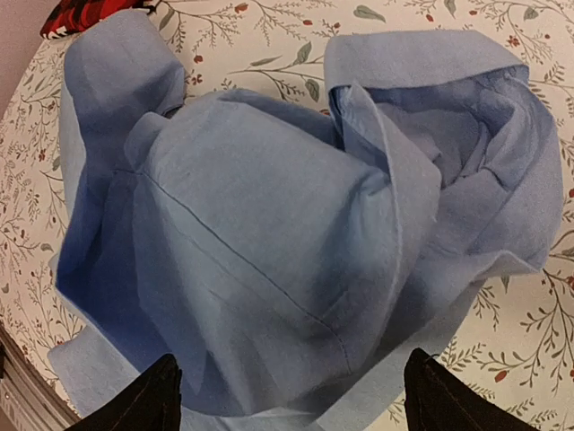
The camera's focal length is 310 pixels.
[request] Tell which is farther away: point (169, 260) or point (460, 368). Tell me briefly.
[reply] Of point (169, 260) and point (460, 368), the more distant from the viewpoint is point (460, 368).
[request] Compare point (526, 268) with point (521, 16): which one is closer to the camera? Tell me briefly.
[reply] The nearer to the camera, of point (526, 268) and point (521, 16), is point (526, 268).
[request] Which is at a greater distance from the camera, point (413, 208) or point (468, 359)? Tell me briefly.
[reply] As for point (413, 208) and point (468, 359), the farther away is point (468, 359).
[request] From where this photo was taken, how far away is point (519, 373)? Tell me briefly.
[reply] The range from the camera to point (519, 373) is 0.157 m.
